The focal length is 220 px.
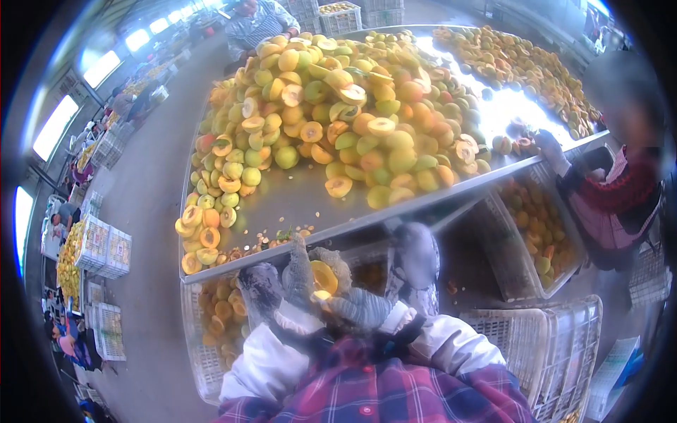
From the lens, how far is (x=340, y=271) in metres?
0.317

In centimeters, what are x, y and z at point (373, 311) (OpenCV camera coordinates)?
(3.9, 14.3, 31.0)

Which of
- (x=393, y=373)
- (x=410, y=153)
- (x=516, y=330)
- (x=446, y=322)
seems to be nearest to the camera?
(x=393, y=373)

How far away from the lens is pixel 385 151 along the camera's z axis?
475 millimetres

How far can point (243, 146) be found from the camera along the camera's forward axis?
0.531 metres

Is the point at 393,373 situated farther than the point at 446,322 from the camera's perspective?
No

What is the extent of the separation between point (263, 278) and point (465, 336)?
48.2cm

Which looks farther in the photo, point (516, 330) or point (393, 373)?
point (516, 330)

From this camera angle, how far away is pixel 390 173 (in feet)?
1.599

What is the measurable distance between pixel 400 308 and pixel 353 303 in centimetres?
7.8

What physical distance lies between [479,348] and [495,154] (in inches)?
21.17

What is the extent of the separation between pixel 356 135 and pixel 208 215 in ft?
1.524

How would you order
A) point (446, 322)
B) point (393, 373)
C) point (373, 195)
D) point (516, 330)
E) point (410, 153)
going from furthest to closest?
point (516, 330)
point (373, 195)
point (410, 153)
point (446, 322)
point (393, 373)

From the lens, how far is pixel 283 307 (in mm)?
304

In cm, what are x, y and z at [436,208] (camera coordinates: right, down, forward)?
(24.8, -2.7, 58.0)

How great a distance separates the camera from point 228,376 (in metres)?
0.227

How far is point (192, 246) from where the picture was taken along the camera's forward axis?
1.597 ft

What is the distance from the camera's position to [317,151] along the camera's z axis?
526 millimetres

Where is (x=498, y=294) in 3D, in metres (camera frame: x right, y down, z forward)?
(0.654, 0.329, 0.738)

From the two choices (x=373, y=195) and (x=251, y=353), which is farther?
(x=373, y=195)

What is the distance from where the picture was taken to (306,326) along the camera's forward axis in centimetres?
29.7

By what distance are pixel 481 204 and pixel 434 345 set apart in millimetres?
635

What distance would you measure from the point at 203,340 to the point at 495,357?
912 mm
